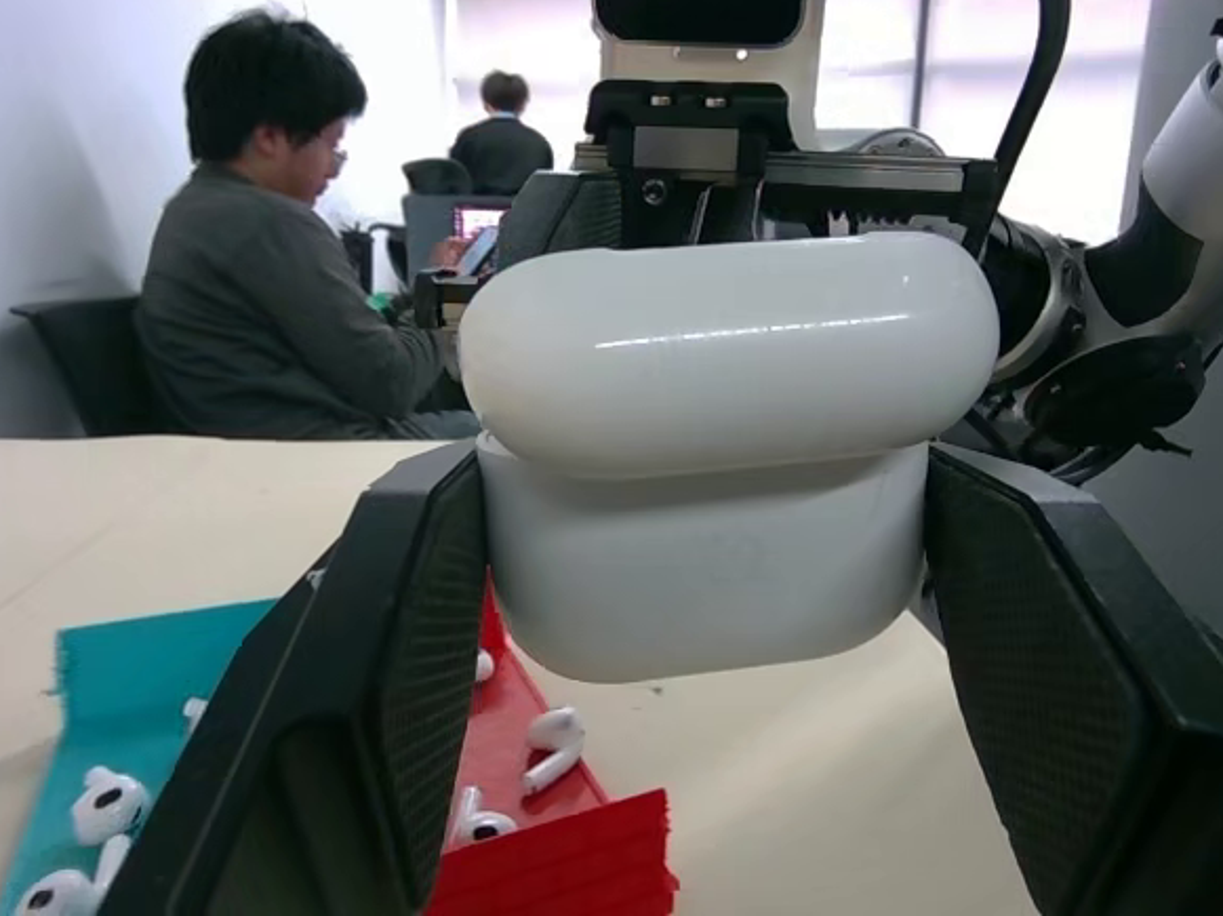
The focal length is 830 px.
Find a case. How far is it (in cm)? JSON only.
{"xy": [708, 453], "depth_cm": 8.1}
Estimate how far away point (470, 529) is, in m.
0.088
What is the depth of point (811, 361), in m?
0.079
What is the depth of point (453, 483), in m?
0.086
